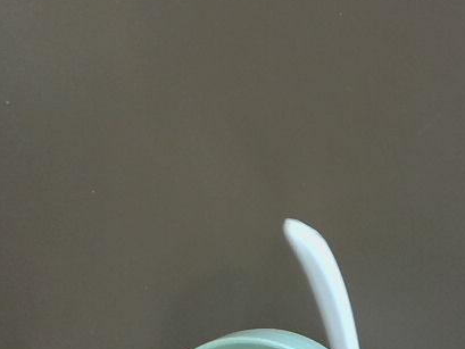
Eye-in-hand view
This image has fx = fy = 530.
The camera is 30 centimetres above the table.
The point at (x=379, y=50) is 0 centimetres above the table.
